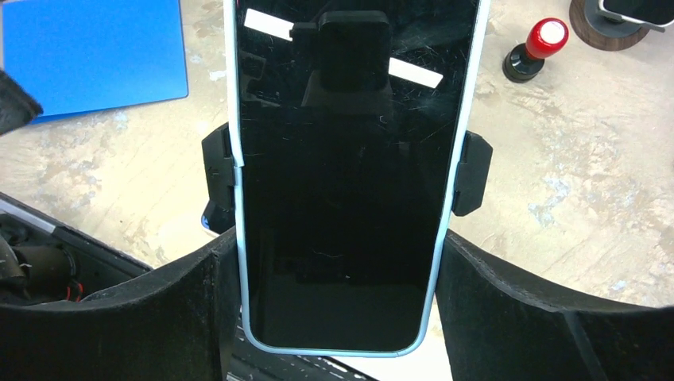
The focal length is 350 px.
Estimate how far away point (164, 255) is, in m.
0.413
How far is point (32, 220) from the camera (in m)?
0.423
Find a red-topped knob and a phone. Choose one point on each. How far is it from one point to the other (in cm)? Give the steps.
Red-topped knob: pixel (548, 36), depth ≈ 33.8 cm
Phone: pixel (352, 75), depth ≈ 10.0 cm
Offset across the image ≈ 23.6 cm
Depth offset = 33.8 - 10.0 = 23.8 cm
Total distance = √(offset across the image² + depth offset²) = √(23.6² + 23.8²) = 33.5 cm
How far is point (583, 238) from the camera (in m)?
0.387
